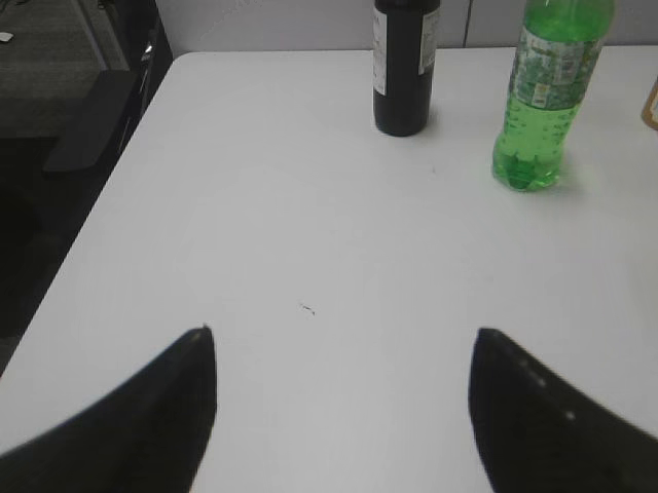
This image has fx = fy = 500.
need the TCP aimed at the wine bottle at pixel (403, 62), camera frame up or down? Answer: up
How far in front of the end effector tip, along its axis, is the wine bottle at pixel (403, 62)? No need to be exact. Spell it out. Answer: three hundred eighty-nine millimetres
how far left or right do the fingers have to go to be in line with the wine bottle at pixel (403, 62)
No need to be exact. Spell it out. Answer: right by sixty-one millimetres
